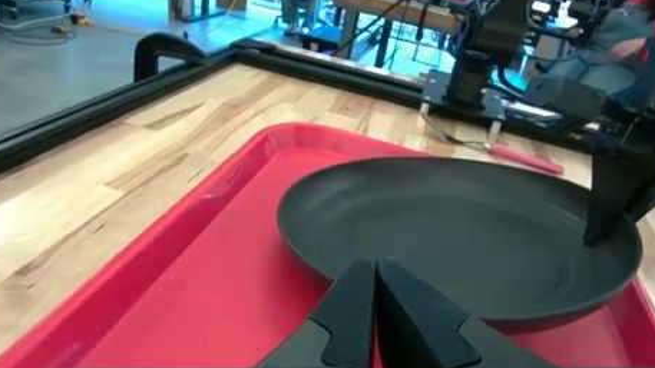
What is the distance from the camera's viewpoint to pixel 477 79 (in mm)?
679

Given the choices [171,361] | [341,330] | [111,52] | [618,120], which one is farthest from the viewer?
[111,52]

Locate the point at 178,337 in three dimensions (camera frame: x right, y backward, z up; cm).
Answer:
(-8.4, -25.9, -8.7)

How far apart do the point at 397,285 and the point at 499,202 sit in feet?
1.104

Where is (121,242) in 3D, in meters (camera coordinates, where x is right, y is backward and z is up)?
(-0.145, -0.324, -0.041)

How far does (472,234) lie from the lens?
375 millimetres

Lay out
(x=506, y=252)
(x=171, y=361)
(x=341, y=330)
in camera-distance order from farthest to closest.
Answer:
1. (x=506, y=252)
2. (x=171, y=361)
3. (x=341, y=330)

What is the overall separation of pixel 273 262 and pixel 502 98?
1.765 ft

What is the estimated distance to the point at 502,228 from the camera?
14.75 inches

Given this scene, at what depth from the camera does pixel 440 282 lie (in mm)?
326

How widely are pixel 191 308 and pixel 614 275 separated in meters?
0.262

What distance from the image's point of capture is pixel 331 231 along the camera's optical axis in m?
0.357

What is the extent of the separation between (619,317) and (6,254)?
1.411ft

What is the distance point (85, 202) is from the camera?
35.6 centimetres

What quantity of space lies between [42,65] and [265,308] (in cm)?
323.8

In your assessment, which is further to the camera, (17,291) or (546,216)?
(546,216)

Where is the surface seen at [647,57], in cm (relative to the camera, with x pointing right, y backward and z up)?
(21.6, -31.2, 8.5)

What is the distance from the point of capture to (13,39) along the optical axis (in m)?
3.232

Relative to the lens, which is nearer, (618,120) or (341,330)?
(341,330)

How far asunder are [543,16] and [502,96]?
1766 millimetres

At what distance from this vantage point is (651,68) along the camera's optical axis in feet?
1.001

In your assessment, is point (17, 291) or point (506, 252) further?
point (506, 252)

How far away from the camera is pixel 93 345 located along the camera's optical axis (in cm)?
24.4
